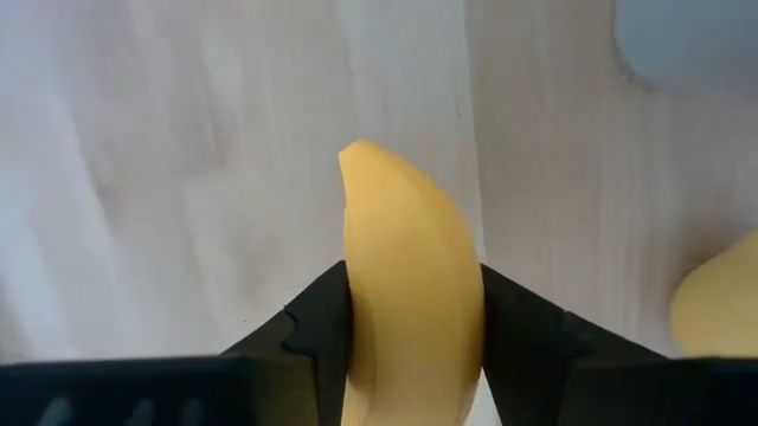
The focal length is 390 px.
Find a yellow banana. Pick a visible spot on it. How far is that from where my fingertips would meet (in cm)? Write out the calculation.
Where the fingertips would meet: at (417, 284), depth ≈ 11.0 cm
Yellow banana: at (409, 272), depth ≈ 8.7 cm
Ahead = object depth − fingertip depth = 8.7 − 11.0 = -2.3 cm
Right of the fingertips ≈ -0.4 cm
Down from the fingertips ≈ -0.7 cm
Distance = √(ahead² + right² + down²) = √((-2.3)² + (-0.4)² + (-0.7)²) = 2.4 cm
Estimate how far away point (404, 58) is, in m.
0.15
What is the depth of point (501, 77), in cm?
14.7
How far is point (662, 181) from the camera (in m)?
0.15
